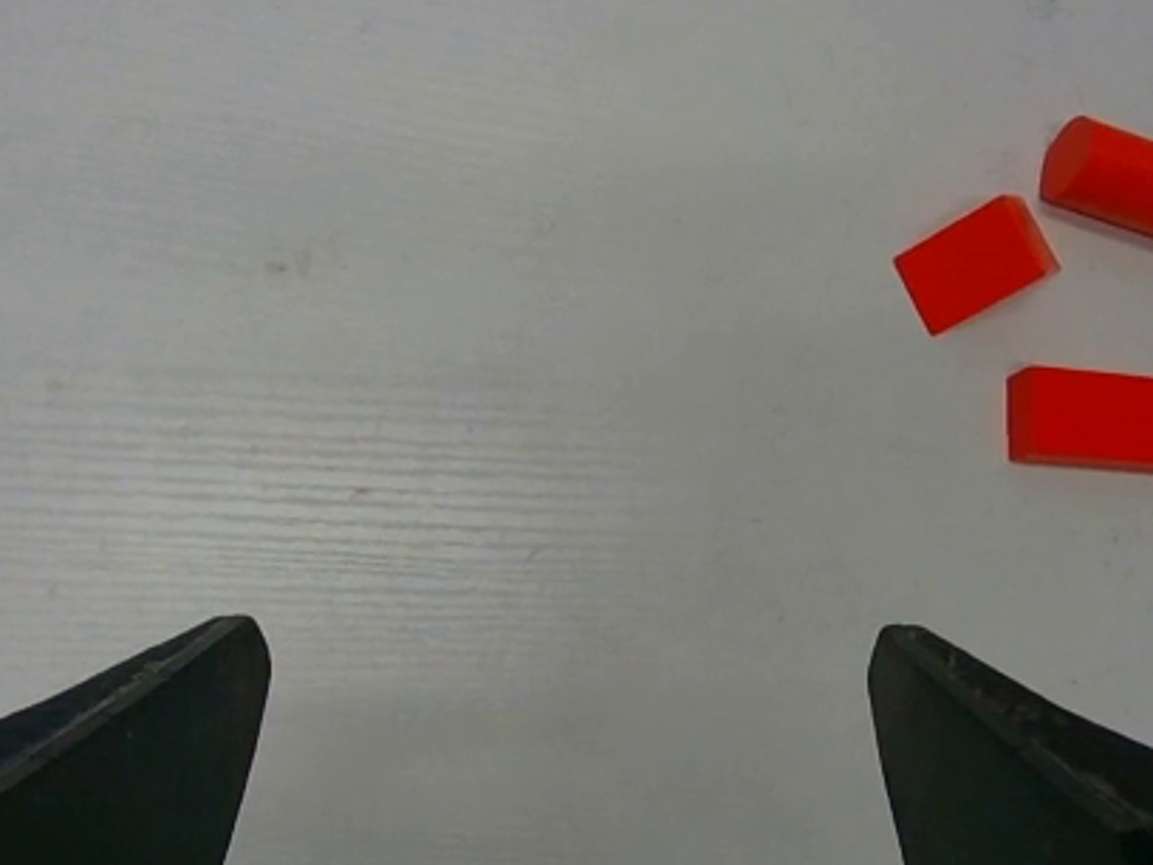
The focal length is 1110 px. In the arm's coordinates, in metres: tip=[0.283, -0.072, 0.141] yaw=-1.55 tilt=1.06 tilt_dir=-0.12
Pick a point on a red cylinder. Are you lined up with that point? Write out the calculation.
Red cylinder: at (1112, 176)
Spot straight below the gripper: (465, 669)
Error right in the picture ≈ 0.174 m
Error up in the picture ≈ 0.135 m
Picture right, in the arm's axes = (cos(yaw), sin(yaw)) = (cos(-1.55), sin(-1.55)) = (0.021, -1.000)
Picture up, in the arm's axes = (-sin(yaw), cos(yaw)) = (1.000, 0.021)
Move = error right × picture right + error up × picture up = 0.174 × (0.021, -1.000) + 0.135 × (1.000, 0.021) = (0.139, -0.171) m
Goal = tip + move = (0.283, -0.072) + (0.139, -0.171) = (0.422, -0.243) m
Length of the move = √(0.139² + (-0.171)²) = 0.220 m
Lined up (within 0.02 m)? 0.220 ≥ 0.02, so no
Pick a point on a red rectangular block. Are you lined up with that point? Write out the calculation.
Red rectangular block: at (1106, 419)
Spot straight below the gripper: (465, 669)
Error right in the picture ≈ 0.174 m
Error up in the picture ≈ 0.069 m
Picture right, in the arm's axes = (cos(yaw), sin(yaw)) = (cos(-1.55), sin(-1.55)) = (0.021, -1.000)
Picture up, in the arm's axes = (-sin(yaw), cos(yaw)) = (1.000, 0.021)
Move = error right × picture right + error up × picture up = 0.174 × (0.021, -1.000) + 0.069 × (1.000, 0.021) = (0.073, -0.173) m
Goal = tip + move = (0.283, -0.072) + (0.073, -0.173) = (0.356, -0.245) m
Length of the move = √(0.073² + (-0.173)²) = 0.188 m
Lined up (within 0.02 m)? 0.188 ≥ 0.02, so no
